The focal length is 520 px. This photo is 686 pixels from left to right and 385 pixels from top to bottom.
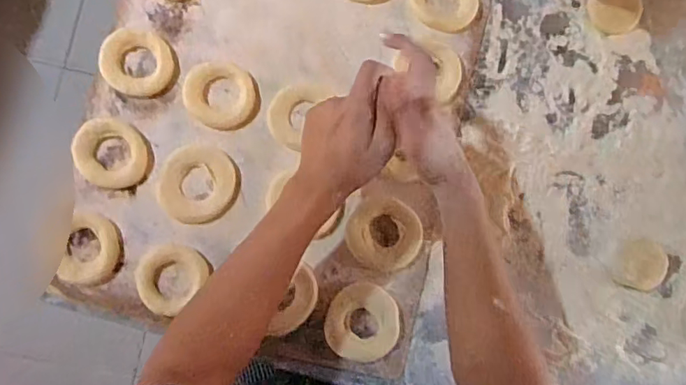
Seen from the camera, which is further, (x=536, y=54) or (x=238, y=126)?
(x=536, y=54)

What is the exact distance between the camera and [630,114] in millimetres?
666

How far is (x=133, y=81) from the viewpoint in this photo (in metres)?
0.602

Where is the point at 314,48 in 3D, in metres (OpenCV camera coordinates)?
(-0.035, -0.175, 0.637)

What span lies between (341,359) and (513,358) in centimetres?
19.6

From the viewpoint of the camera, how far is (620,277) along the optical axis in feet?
2.104

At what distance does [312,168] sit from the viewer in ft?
1.572

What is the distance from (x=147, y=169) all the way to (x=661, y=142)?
0.628 meters

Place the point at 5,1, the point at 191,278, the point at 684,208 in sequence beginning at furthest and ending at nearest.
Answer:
the point at 5,1 > the point at 684,208 > the point at 191,278

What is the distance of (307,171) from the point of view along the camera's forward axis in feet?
1.583

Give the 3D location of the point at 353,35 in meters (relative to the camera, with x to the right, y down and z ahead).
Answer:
(0.013, -0.191, 0.639)

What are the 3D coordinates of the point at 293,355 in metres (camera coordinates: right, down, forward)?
(-0.056, 0.181, 0.582)

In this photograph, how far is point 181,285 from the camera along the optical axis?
0.590 m

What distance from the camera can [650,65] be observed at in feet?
2.215

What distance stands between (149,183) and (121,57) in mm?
150

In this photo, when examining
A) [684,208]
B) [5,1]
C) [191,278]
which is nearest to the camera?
[191,278]

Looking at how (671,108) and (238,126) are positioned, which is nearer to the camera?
(238,126)

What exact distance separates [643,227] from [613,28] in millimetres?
256

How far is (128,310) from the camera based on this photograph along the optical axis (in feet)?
1.926

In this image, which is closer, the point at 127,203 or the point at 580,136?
the point at 127,203

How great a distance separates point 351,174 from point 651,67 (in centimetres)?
46.3

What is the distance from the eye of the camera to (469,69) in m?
0.648

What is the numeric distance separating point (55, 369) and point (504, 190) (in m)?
1.503
